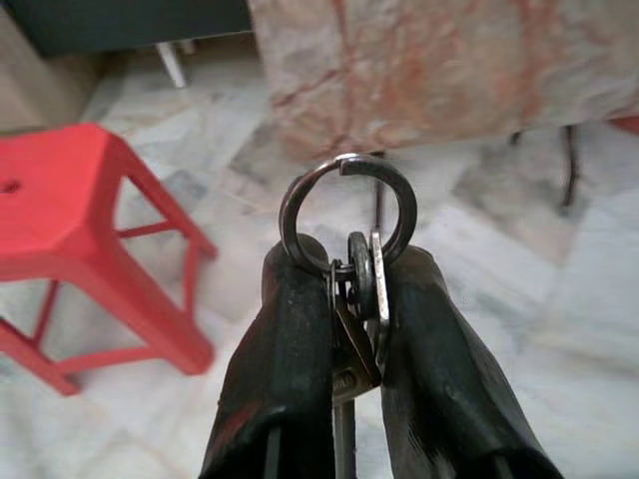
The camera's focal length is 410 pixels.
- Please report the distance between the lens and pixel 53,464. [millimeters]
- 759 mm
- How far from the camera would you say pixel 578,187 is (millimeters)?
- 1012 mm
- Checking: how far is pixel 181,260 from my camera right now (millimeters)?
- 958 mm
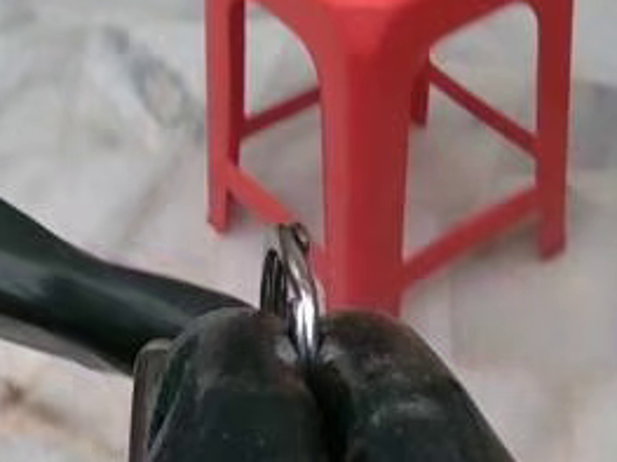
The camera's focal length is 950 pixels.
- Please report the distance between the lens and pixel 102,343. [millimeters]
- 126 mm
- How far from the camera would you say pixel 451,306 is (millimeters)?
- 1075 mm
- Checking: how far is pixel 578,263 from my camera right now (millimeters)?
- 1107 mm
